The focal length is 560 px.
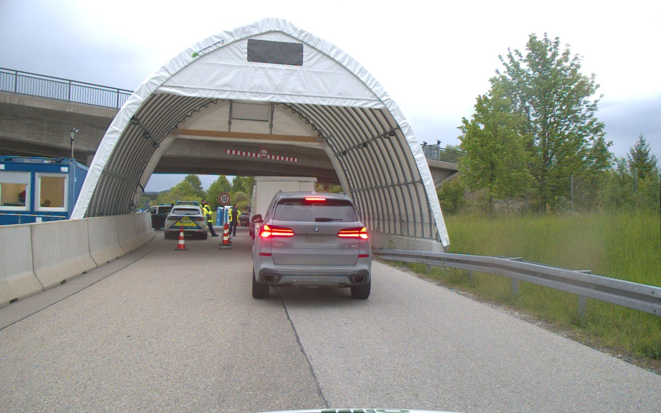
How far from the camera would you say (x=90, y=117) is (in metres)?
30.3

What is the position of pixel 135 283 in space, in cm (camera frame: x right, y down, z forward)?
(-390, 149, 1081)

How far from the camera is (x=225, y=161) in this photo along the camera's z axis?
43128mm

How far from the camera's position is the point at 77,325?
7.08 m

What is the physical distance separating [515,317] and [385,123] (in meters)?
11.6

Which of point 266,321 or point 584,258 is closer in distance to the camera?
point 266,321

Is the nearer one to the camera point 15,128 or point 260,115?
point 260,115

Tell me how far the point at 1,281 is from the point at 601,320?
885 cm

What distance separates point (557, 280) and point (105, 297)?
23.6ft

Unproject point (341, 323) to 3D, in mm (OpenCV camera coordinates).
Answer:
(76, 1617, 7821)

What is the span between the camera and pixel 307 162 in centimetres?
4187

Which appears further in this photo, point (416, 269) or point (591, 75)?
point (591, 75)

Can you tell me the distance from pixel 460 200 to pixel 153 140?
20292 mm

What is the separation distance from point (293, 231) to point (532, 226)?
31.7 ft

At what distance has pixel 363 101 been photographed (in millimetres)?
16551

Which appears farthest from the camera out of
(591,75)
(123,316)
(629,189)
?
(591,75)

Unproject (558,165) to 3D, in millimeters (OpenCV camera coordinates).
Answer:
(13161, -2129, 32900)

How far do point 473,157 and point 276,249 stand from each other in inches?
773

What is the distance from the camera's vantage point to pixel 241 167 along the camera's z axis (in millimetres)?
44012

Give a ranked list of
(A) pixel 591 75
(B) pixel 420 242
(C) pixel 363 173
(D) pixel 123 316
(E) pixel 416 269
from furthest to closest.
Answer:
(A) pixel 591 75 > (C) pixel 363 173 > (B) pixel 420 242 > (E) pixel 416 269 > (D) pixel 123 316

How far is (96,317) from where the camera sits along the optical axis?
7501mm

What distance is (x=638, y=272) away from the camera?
9077mm

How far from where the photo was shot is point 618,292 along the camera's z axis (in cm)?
687
